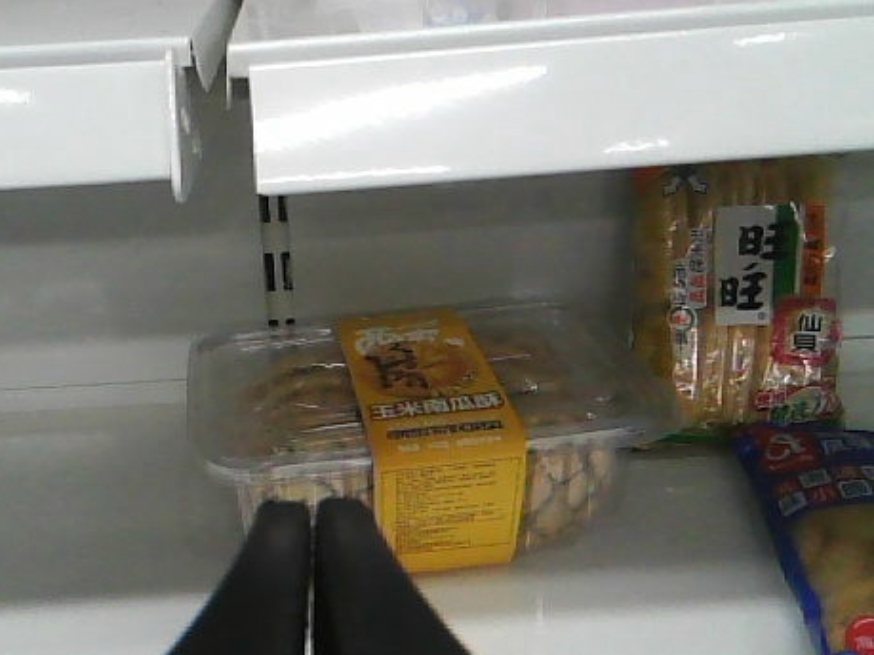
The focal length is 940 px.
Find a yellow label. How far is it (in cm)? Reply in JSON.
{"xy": [416, 431], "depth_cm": 44.2}
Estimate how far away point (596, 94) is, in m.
0.206
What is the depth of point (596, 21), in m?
0.211
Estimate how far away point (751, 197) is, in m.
0.545
